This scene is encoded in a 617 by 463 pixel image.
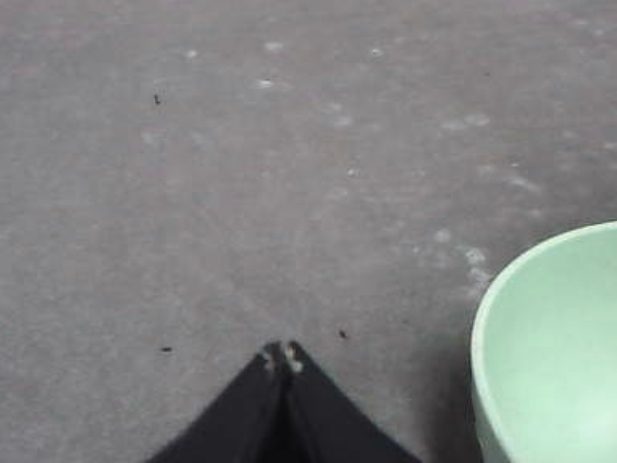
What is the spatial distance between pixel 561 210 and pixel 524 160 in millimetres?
55

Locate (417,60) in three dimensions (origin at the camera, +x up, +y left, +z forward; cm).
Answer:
(13.2, -8.4, 56.7)

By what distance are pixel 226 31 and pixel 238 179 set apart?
0.251 metres

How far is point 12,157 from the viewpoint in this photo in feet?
1.458

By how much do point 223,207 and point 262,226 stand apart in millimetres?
30

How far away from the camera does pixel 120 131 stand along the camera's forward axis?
472mm

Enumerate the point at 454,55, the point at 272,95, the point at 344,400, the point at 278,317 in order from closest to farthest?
the point at 344,400 < the point at 278,317 < the point at 272,95 < the point at 454,55

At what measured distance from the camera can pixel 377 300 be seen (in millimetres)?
332

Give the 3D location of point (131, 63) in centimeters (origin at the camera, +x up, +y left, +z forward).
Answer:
(13.2, 13.8, 56.8)

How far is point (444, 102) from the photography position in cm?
50.5

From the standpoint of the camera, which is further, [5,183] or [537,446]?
[5,183]

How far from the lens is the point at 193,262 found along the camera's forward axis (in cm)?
35.5

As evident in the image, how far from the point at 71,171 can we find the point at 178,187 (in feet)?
0.228

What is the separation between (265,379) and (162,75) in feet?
1.540

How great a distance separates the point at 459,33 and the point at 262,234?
0.326 meters

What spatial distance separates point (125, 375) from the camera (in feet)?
0.965

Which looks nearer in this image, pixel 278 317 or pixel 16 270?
pixel 278 317

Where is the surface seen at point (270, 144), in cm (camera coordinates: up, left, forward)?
(5.5, 2.4, 45.6)

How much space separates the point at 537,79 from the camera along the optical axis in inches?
20.91

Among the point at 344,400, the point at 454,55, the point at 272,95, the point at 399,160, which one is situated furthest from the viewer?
the point at 454,55

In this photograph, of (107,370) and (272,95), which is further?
(272,95)

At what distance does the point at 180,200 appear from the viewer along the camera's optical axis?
40.2 cm

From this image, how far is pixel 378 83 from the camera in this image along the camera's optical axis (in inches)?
20.96
